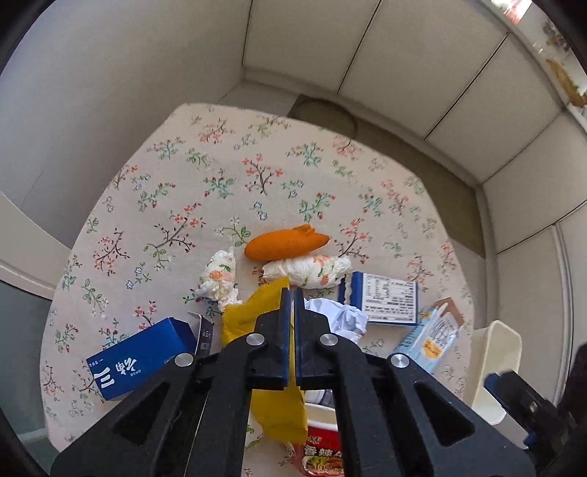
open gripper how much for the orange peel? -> 1.2 inches
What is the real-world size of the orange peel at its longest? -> 3.4 inches
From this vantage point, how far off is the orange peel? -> 8.8 inches
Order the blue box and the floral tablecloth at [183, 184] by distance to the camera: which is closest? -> the blue box
